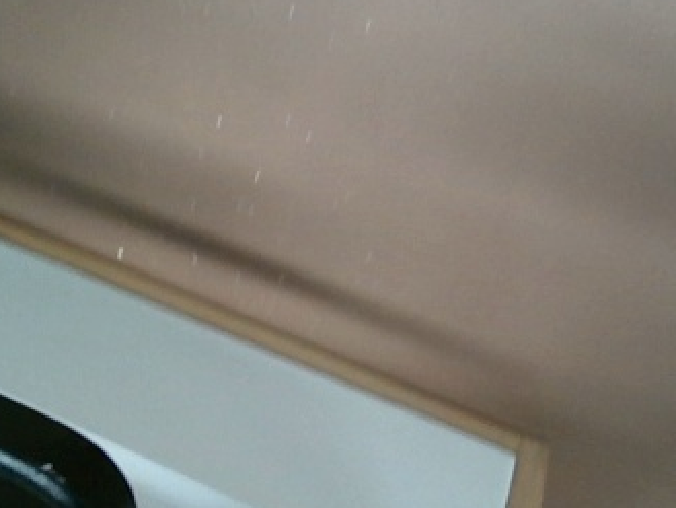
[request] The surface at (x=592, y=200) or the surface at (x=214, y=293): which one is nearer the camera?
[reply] surface at (x=592, y=200)
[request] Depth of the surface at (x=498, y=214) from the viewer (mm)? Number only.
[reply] 259
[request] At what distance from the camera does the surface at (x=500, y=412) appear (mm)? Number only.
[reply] 287
